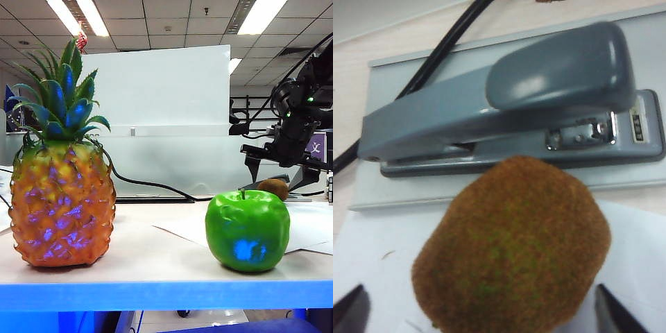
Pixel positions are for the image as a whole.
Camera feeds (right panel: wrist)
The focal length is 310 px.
the grey metal stapler at x=513, y=111 separation from fingertips ... 57 mm
